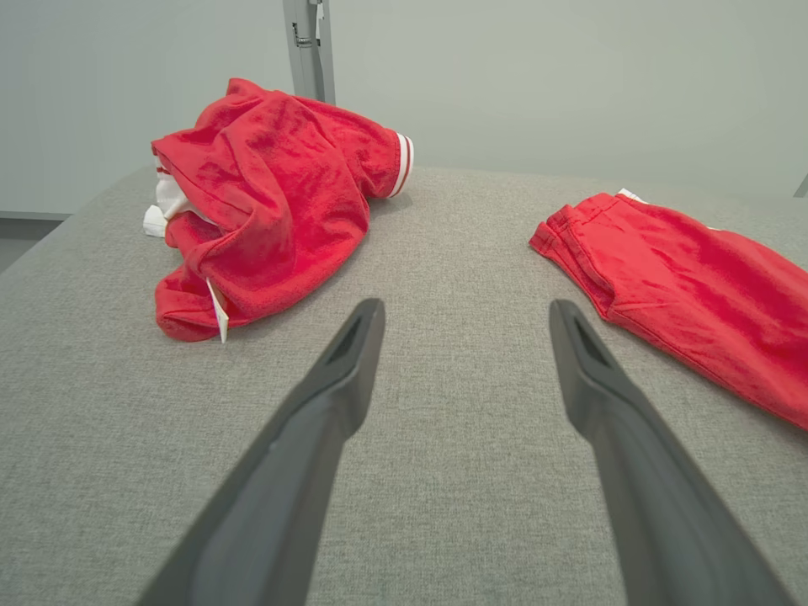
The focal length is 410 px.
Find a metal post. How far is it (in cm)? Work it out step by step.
Pixel: (310, 51)
Edges: (289, 53), (332, 50)
Span in pixels = sqrt((332 - 289)**2 + (53 - 50)**2) = 43 px
Real span ~ 6.7 cm
Distance = focal length * real span / span in pixels = 410 * 6.7 / 43 = 63.9 cm
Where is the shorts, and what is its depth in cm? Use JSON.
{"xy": [757, 336], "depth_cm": 25.3}
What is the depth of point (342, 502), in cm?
19.1
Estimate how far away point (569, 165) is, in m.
0.762
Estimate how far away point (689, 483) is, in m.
0.061
